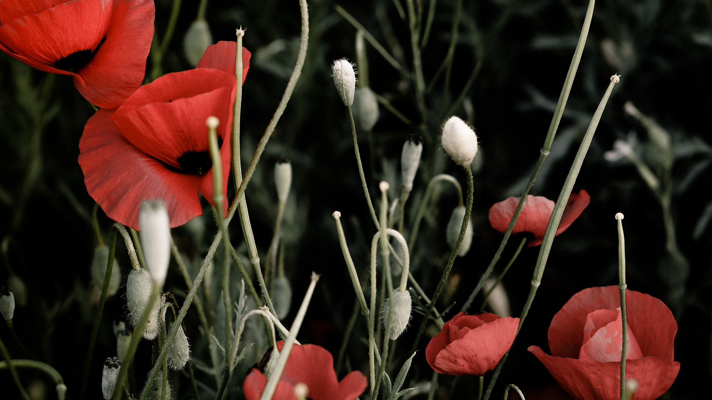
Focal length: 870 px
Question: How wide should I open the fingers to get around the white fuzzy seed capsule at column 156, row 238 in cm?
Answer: It measures about 0.6 cm.

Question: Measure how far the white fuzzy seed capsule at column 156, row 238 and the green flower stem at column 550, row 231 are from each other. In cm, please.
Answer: I'd say 10.4 cm.

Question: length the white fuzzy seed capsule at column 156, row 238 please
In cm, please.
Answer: Roughly 1.8 cm.

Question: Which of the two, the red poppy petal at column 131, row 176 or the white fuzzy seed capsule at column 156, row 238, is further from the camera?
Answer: It would be the red poppy petal.

